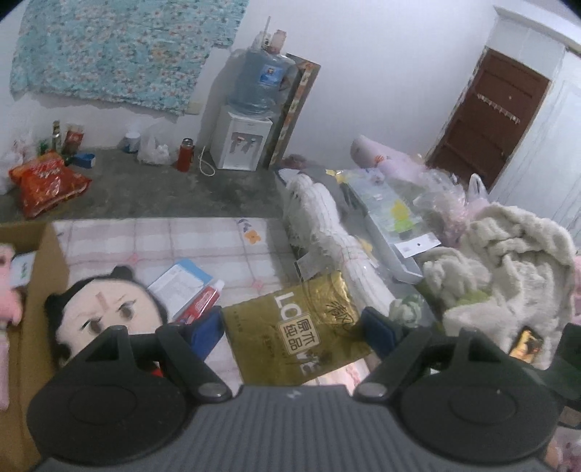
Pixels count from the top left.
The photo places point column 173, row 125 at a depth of one hundred forty-five centimetres.
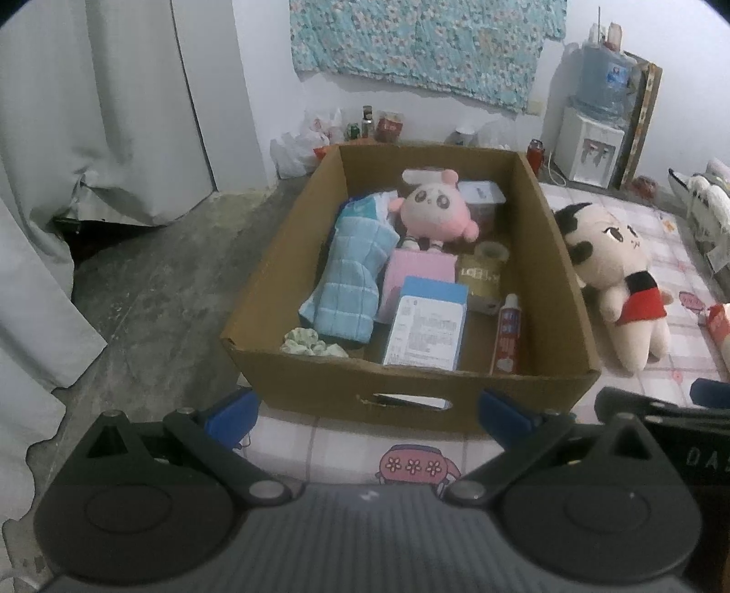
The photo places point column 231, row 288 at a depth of one hundred four centimetres.
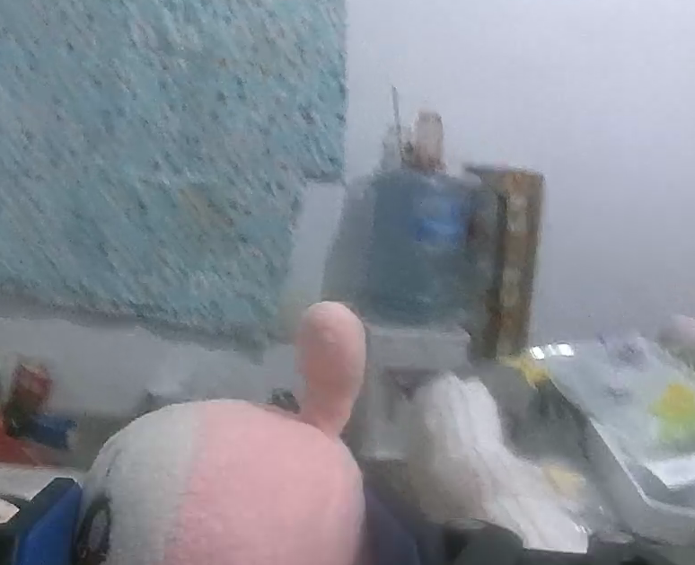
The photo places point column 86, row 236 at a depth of one hundred eighty-one centimetres.
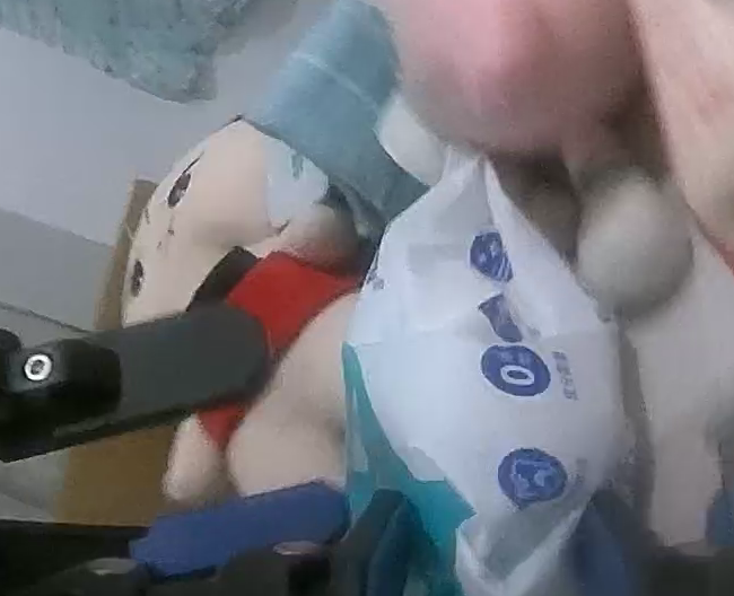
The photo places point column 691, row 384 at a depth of fourteen centimetres.
